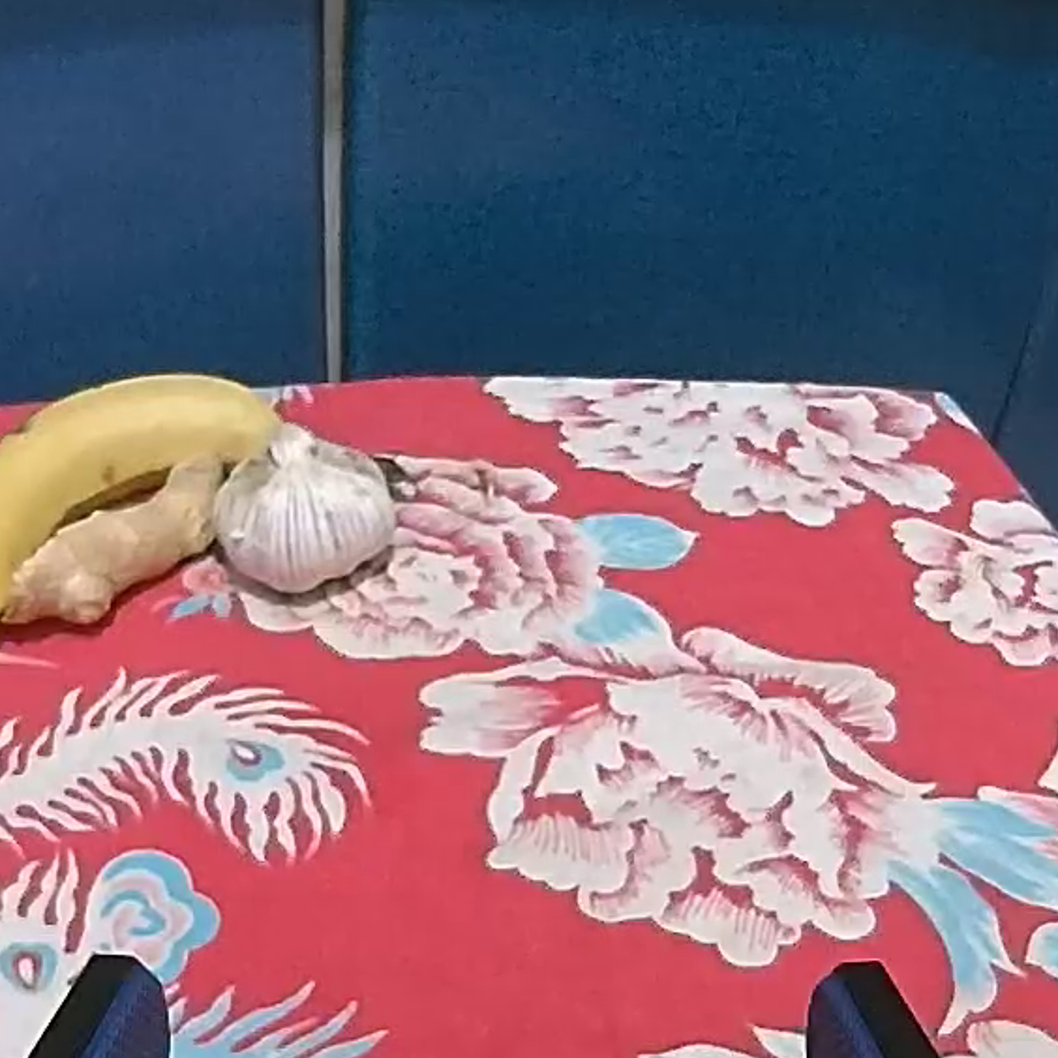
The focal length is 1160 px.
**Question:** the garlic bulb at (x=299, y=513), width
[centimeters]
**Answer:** Roughly 5.1 cm.

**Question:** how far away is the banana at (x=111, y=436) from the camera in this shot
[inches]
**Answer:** The banana at (x=111, y=436) sits about 14.4 in away.

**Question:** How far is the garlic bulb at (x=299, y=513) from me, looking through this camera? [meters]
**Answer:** It's about 0.331 m away.

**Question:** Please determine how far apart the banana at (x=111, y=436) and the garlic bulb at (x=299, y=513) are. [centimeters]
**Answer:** Around 8.5 cm, point to point.

